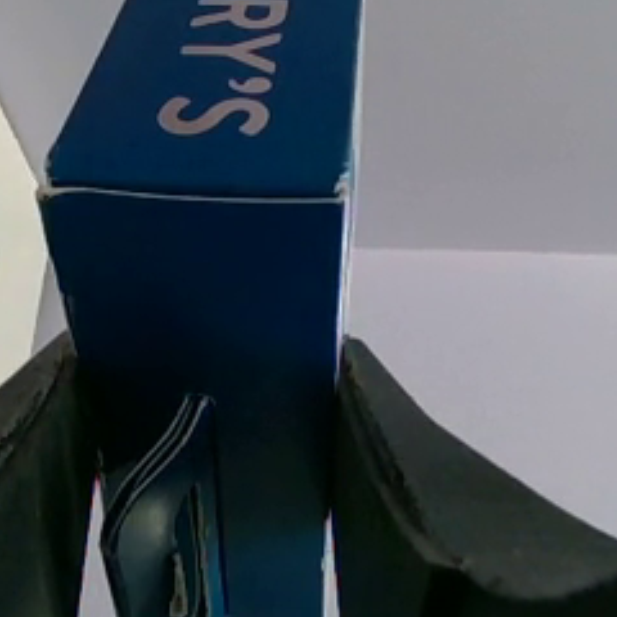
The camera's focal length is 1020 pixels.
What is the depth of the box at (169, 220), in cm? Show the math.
Actual size ≈ 3.3 cm
Edge pixels: (44, 213), (349, 231)
Size in pixels = sqrt((349 - 44)^2 + (231 - 213)^2) = 306 px
Depth = focal length * actual size / size in pixels = 1020 * 3.3 / 306 = 11.0 cm
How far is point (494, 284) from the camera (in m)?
1.05
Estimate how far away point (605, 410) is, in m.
0.98
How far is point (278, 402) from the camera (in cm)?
12.7
